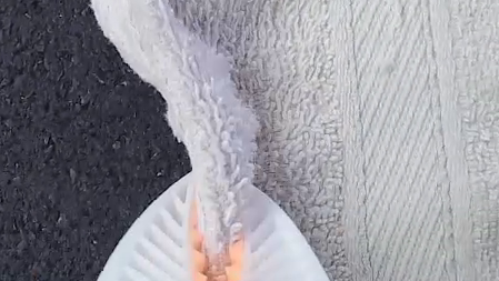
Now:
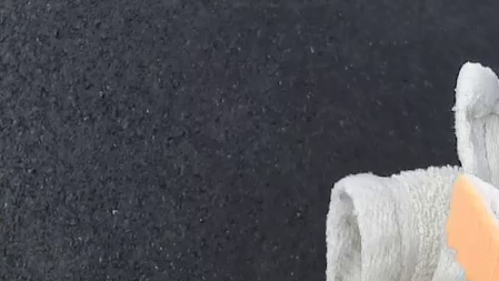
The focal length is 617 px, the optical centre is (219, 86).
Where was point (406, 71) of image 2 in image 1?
out of view
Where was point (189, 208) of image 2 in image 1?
out of view
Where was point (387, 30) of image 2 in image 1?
out of view
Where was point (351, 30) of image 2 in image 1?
out of view
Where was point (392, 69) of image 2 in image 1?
out of view
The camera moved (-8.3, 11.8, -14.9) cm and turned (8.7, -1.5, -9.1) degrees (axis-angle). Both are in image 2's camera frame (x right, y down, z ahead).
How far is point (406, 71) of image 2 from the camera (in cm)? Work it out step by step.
In image 1: out of view, so can't triangulate
Depth ≈ 22.2 cm
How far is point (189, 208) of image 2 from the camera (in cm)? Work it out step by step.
In image 1: out of view, so can't triangulate
Depth ≈ 20.0 cm
